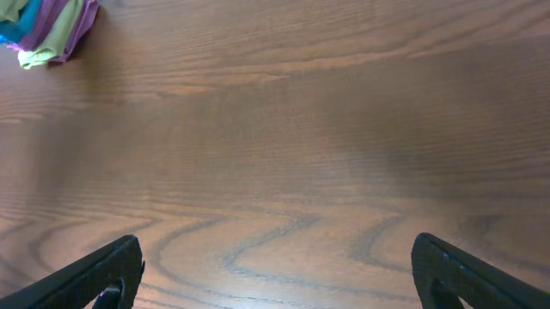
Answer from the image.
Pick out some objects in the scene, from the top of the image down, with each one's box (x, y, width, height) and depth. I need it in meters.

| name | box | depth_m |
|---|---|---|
| folded colorful cloth | [18, 0, 65, 70] | 0.482 |
| folded colorful cloth | [51, 0, 49, 63] | 0.540 |
| folded colorful cloth | [8, 0, 60, 51] | 0.469 |

